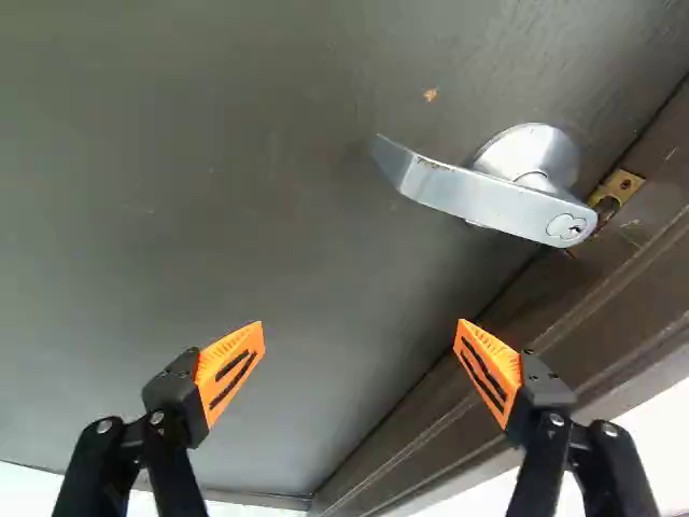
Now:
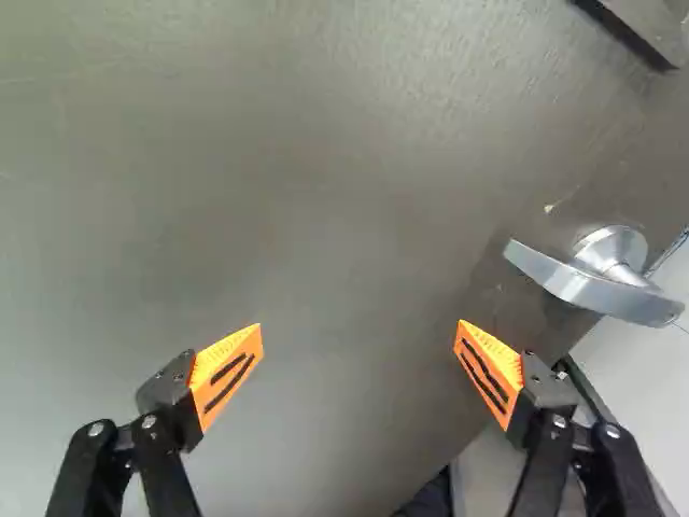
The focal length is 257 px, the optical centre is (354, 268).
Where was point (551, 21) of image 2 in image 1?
out of view
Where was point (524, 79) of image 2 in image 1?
out of view
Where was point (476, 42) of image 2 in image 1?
out of view
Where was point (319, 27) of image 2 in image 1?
out of view
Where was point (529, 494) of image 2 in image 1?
on the gripper
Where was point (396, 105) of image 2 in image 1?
out of view
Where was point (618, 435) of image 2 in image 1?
on the gripper
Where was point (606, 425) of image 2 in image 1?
on the gripper
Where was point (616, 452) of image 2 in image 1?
on the gripper
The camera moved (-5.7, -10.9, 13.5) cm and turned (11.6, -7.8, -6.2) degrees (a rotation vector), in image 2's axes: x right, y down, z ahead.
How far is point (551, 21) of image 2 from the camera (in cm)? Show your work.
Same point in image 1: out of view, so can't triangulate
Estimated depth: about 16.0 cm
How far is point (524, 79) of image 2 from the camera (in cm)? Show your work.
Same point in image 1: out of view, so can't triangulate
Estimated depth: about 17.3 cm
